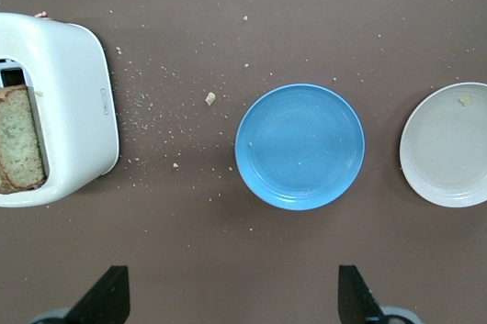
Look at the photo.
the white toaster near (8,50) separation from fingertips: 37.2 cm.
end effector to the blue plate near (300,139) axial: 39.7 cm.
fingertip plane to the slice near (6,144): 19.1 cm.
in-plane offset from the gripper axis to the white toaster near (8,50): Left: 25.8 cm and up: 13.9 cm.
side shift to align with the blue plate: Right: 7.7 cm.
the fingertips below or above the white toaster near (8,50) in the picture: Below.
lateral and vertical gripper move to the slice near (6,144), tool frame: Left: 24.0 cm and up: 4.0 cm.
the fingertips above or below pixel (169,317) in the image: Above.
